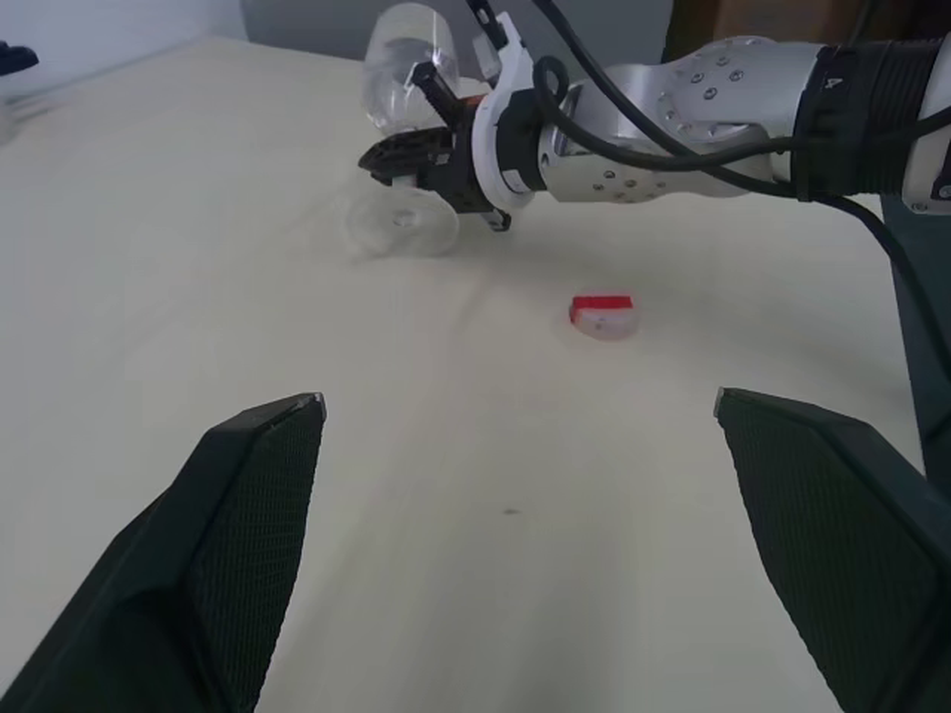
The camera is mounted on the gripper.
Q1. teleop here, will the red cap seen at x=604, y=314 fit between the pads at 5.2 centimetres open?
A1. Yep

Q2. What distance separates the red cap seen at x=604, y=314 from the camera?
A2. ~33.9 centimetres

